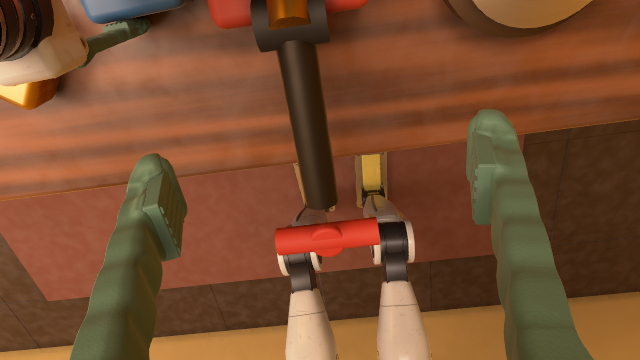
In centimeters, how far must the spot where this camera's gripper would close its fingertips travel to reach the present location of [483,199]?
7.0

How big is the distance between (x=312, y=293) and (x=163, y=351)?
122.6cm

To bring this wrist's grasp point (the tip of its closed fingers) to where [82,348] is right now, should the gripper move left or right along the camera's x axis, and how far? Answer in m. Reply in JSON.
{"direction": "left", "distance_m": 0.054}

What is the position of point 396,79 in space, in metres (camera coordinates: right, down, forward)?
(0.085, -0.112, 0.446)

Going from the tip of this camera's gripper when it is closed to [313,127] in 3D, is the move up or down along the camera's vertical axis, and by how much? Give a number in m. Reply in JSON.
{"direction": "up", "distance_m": 0.041}

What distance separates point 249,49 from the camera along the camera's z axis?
1.413ft

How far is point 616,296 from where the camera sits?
1647 mm

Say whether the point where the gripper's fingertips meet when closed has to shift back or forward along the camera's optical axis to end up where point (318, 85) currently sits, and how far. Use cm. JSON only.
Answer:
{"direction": "forward", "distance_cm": 18.0}

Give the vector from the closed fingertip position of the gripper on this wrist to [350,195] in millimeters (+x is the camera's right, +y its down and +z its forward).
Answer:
(108, 62, 1230)

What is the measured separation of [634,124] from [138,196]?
61.80 inches

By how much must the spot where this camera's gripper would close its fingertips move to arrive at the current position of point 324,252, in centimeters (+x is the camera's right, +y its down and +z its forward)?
(0.5, 8.5, 25.4)

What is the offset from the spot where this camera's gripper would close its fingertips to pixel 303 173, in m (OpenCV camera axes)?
(-0.016, 0.001, 0.219)

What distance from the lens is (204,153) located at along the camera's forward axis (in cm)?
49.4

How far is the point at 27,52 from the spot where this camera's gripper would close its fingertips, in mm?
208

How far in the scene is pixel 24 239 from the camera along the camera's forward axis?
151.9 cm

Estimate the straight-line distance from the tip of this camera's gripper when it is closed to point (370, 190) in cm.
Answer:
116.6

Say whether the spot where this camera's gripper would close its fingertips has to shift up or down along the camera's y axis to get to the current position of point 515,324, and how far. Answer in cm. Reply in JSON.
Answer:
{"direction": "down", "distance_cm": 3.8}

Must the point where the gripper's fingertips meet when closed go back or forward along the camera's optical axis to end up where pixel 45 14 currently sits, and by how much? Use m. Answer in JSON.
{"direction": "forward", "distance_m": 0.063}

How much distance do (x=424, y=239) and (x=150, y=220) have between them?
4.755 ft

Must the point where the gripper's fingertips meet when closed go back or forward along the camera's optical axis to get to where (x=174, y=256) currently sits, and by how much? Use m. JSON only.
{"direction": "back", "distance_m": 0.024}
